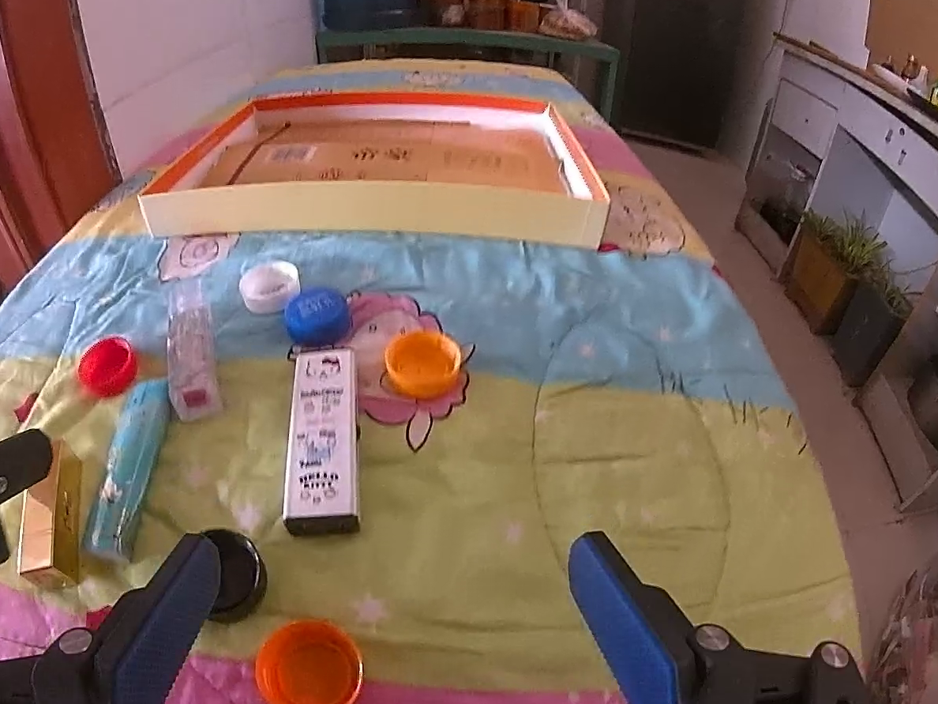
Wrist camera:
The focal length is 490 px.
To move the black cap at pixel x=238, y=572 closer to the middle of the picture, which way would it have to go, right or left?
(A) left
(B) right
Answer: B
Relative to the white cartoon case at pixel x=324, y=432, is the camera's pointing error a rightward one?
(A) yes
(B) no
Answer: A
